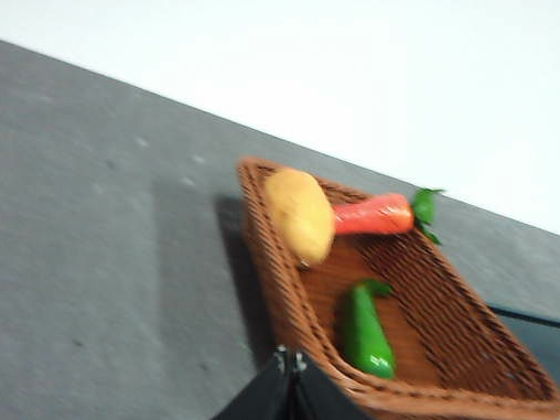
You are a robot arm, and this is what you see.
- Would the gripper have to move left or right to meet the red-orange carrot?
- Right
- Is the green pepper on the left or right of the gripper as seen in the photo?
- Right
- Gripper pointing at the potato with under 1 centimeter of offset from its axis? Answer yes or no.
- No
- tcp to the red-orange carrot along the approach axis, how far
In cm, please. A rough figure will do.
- ~35 centimeters
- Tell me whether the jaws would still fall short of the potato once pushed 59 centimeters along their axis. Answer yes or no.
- No
